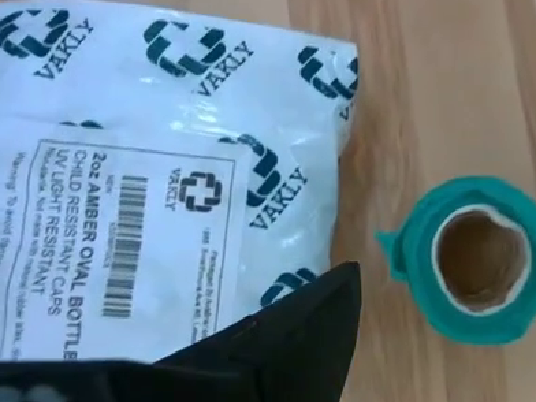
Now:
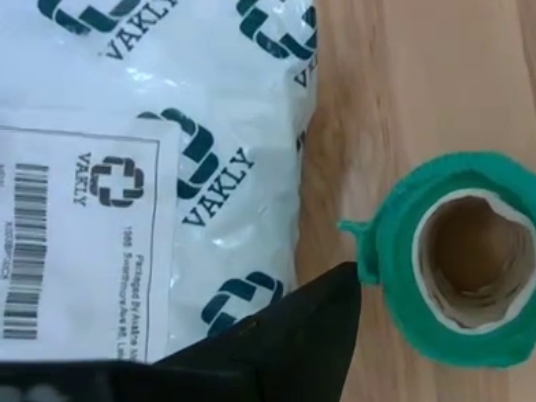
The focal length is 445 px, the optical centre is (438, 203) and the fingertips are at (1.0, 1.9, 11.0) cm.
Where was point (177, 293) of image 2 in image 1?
[243, 283]
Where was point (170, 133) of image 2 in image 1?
[244, 154]
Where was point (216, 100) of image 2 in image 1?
[280, 129]
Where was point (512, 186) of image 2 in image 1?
[508, 202]
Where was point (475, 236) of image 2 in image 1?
[478, 246]
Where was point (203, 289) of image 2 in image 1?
[263, 280]
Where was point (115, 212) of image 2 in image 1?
[197, 216]
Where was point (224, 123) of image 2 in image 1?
[286, 147]
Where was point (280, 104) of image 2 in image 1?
[329, 134]
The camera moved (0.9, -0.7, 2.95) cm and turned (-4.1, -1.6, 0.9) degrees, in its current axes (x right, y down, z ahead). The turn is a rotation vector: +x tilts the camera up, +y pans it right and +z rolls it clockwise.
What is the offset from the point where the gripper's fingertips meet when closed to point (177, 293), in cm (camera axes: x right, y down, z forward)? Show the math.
Same point in image 1: (243, 283)
Lens distortion: small
With the camera's turn undone = (243, 283) rotated by (4.1, 1.6, -0.9) degrees = (261, 253)
Shift in x = 261 - 177 = 84 px
Pixels from centre = 261 - 438 = -177 px
Depth = (focal length × move right - pixels from centre × move ahead) / shift = (445 × 0.9 - (-177) × 2.95) / 84 = (400.5 - (-522.15)) / 84 = 922.65 / 84 = 11.0 cm
Right of the camera ≈ -6.6 cm
Down from the camera ≈ 2.2 cm
From the fingertips = (right, down, depth) - fingertips = (-6.6, 2.2, 11.0) - (1.0, 1.9, 11.0) = (-7.6, 0.3, 0.0) cm
Between the fingers? no
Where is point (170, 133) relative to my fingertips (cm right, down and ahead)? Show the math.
Same point in image 1: (244, 154)
Lens distortion: small
With the camera's turn undone = (244, 154) rotated by (4.1, 1.6, -0.9) degrees = (256, 125)
Shift in x = 256 - 170 = 86 px
Pixels from centre = 256 - 438 = -182 px
Depth = (focal length × move right - pixels from centre × move ahead) / shift = (445 × 0.9 - (-182) × 2.95) / 86 = (400.5 - (-536.9)) / 86 = 937.4 / 86 = 10.9 cm
Right of the camera ≈ -6.7 cm
Down from the camera ≈ -1.8 cm
From the fingertips = (right, down, depth) - fingertips = (-6.7, -1.8, 10.9) - (1.0, 1.9, 11.0) = (-7.7, -3.7, -0.1) cm
Between the fingers? no
